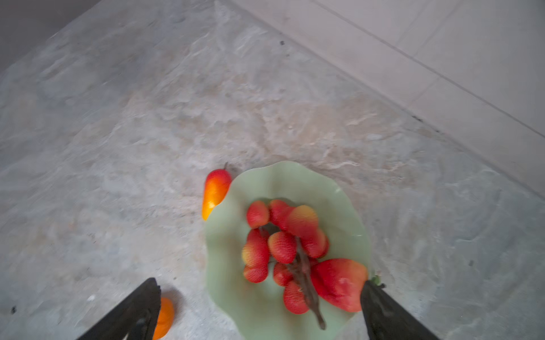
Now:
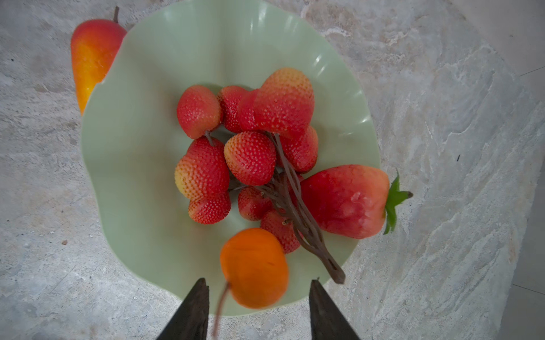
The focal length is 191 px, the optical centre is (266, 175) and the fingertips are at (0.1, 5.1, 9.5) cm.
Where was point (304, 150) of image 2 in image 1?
[314, 246]
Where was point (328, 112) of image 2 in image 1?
[337, 220]
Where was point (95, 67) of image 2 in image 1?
[215, 192]
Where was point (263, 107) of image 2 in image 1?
[289, 224]
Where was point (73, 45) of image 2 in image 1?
[207, 182]
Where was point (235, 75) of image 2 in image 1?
[279, 192]
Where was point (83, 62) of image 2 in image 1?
[209, 190]
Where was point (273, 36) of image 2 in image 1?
[302, 178]
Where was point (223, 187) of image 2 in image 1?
[266, 261]
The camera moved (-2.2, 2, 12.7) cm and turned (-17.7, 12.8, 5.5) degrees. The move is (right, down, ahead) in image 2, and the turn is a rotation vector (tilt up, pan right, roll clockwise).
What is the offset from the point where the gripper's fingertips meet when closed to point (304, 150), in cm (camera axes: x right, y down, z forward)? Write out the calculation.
In image 1: (314, 246)
Lens distortion: small
Without the rotation = (314, 246) rotated by (17.7, -12.8, -5.5) degrees = (272, 180)
Shift in x = 272 - 304 = -32 px
Pixels from centre = 272 - 266 = 6 px
Depth = (focal length · move right - pixels from centre · move ahead) / shift = (191 · (-2.2) - 6 · 12.7) / (-32) = (-420.2 - 76.2) / (-32) = -496.4 / (-32) = 15.5 cm
Right of the camera = (x - centre x) · depth / focal length = (304 - 266) · 15.5 / 191 = 3.1 cm
Down from the camera = (y - centre y) · depth / focal length = (150 - 175) · 15.5 / 191 = -2.0 cm
From the fingertips = (right, down, depth) - fingertips = (3.1, -2.0, 15.5) - (0.1, 5.1, 9.5) = (3.0, -7.1, 6.0) cm
If I closed now, would that point be between the fingertips? no
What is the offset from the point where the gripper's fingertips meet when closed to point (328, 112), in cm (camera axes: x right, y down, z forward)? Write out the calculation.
In image 1: (337, 220)
Lens distortion: small, but non-square pixels can throw off triangulation
Estimated depth ≈ 19.5 cm
Right of the camera ≈ 6.3 cm
Down from the camera ≈ -6.1 cm
From the fingertips = (right, down, depth) - fingertips = (6.3, -6.1, 19.5) - (0.1, 5.1, 9.5) = (6.2, -11.2, 10.0) cm
If I closed now, would that point be between the fingertips? no
